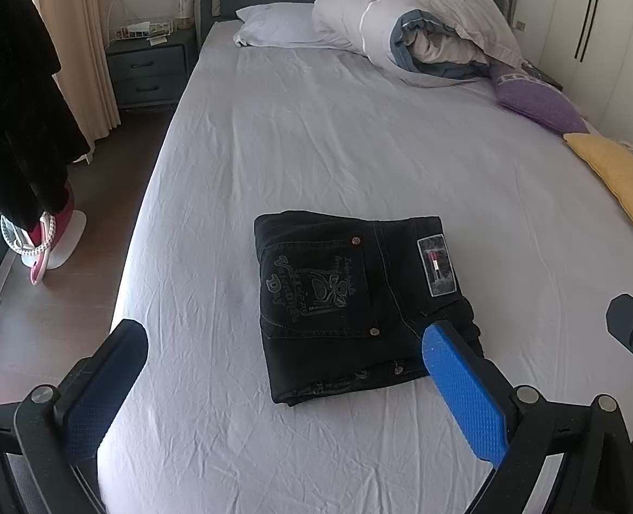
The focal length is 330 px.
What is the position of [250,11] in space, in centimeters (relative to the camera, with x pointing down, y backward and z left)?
(-121.9, -131.5, 30.4)

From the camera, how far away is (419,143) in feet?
2.147

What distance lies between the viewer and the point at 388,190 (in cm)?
53.6

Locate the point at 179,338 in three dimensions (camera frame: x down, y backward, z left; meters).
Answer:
(0.089, -0.325, 0.142)

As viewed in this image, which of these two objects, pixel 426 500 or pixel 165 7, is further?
pixel 165 7

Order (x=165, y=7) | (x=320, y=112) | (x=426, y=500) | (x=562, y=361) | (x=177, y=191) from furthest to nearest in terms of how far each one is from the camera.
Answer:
(x=165, y=7) > (x=320, y=112) > (x=177, y=191) > (x=562, y=361) > (x=426, y=500)

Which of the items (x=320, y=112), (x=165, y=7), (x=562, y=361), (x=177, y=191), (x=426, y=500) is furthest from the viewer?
(x=165, y=7)

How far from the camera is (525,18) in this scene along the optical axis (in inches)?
66.48

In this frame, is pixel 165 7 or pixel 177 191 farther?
pixel 165 7

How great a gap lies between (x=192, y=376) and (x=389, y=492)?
0.220 m

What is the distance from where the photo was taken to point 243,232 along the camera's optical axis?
435 mm

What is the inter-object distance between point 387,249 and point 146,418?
0.333 metres

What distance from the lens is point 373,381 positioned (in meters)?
0.309

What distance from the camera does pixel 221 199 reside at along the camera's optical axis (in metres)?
0.472

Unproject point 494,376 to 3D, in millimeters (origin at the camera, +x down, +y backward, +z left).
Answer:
(36, -84, -53)

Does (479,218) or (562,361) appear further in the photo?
(479,218)

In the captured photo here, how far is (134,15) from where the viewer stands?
1409 mm

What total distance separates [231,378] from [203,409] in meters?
0.043

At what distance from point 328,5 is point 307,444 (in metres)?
1.328

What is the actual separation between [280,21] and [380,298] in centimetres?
132.4

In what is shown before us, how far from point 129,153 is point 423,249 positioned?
1639mm

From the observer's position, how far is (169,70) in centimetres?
140.2

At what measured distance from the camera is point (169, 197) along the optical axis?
1.507ft
